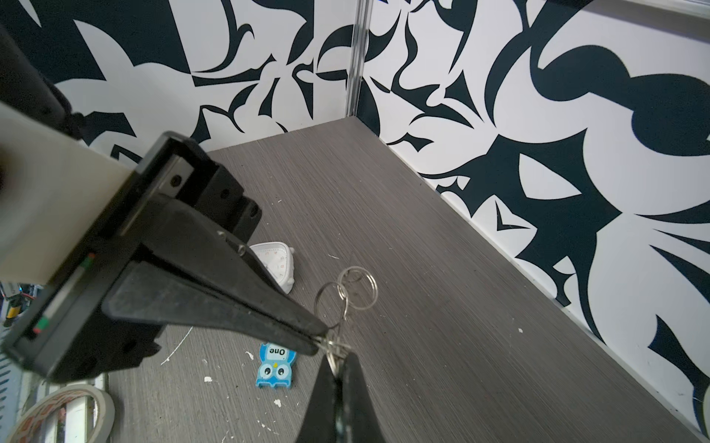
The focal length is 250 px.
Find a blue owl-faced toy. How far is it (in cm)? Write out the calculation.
Pixel: (277, 357)
Opposite edges: (261, 364), (290, 368)
Size in the image = sqrt((290 - 261)^2 + (368 - 364)^2) = 29 px
True size ≈ 4.2 cm
Depth = focal length * true size / size in the image = 250 * 4.2 / 29 = 36.2 cm
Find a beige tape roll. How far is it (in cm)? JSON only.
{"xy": [50, 403], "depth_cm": 30.7}
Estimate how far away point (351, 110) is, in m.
0.893
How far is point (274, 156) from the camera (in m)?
0.679
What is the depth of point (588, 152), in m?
0.404
